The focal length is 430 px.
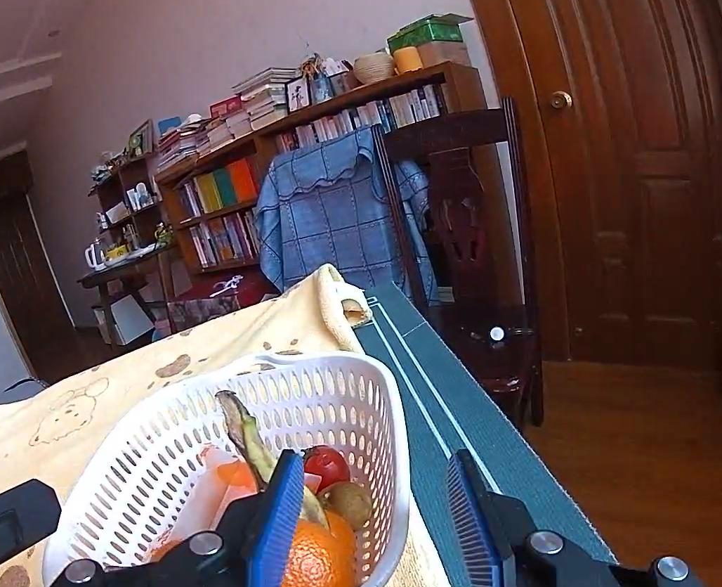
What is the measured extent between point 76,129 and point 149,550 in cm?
394.2

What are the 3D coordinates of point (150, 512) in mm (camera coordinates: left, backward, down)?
(121, -200, 119)

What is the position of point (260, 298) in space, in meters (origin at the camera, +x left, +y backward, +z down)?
(0.381, -1.625, 0.014)

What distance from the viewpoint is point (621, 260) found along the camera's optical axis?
1.228 meters

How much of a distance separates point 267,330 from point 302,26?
1570mm

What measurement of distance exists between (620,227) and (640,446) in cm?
67.7

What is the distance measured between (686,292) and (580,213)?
443mm

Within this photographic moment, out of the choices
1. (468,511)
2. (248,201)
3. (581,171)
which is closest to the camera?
(468,511)

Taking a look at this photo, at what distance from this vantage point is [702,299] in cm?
108.2

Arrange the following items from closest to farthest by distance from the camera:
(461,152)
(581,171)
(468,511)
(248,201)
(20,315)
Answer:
(468,511)
(461,152)
(581,171)
(248,201)
(20,315)

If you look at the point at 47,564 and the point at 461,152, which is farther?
the point at 461,152

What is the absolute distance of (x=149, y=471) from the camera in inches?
8.48

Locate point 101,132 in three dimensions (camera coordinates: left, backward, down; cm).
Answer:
(193.8, -268.7, -128.2)

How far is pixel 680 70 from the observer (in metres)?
0.890

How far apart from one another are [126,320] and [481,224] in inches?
111.04

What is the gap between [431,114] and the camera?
1.247 metres

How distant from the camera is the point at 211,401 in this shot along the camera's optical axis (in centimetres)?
24.3

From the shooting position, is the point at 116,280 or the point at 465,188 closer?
the point at 465,188

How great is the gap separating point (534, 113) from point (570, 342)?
0.803m

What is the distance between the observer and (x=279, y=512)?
0.289 feet

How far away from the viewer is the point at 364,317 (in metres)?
0.441

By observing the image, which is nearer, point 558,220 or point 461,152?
point 461,152

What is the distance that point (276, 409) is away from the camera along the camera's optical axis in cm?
24.1
